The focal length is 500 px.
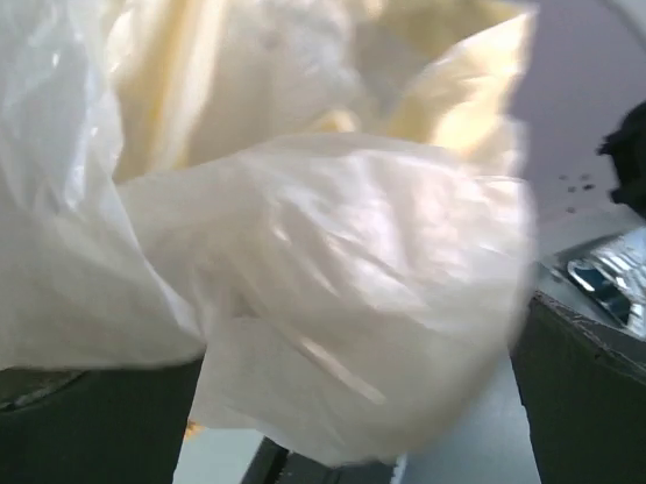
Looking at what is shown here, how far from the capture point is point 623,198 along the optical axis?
369 mm

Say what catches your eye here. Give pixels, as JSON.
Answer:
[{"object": "bag", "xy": [354, 290]}]

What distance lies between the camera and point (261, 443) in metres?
0.516

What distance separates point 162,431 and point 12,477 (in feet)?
0.162

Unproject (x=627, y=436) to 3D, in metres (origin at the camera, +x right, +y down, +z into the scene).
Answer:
(0.049, 0.032, 0.078)

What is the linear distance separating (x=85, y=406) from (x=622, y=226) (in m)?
0.427

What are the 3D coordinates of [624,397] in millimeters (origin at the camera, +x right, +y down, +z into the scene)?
(50, 26, 79)

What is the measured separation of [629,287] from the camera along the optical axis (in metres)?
0.894

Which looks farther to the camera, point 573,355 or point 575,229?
point 575,229

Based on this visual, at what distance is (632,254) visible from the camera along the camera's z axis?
3.094ft

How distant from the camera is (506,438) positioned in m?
0.646

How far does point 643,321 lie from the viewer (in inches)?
34.73

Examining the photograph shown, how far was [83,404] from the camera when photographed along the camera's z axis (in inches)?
3.36

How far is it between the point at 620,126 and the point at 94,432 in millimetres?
429

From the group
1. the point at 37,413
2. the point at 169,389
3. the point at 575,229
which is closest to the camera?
the point at 37,413

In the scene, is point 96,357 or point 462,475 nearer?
point 96,357

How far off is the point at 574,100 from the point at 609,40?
0.300 ft

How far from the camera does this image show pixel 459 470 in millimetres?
594
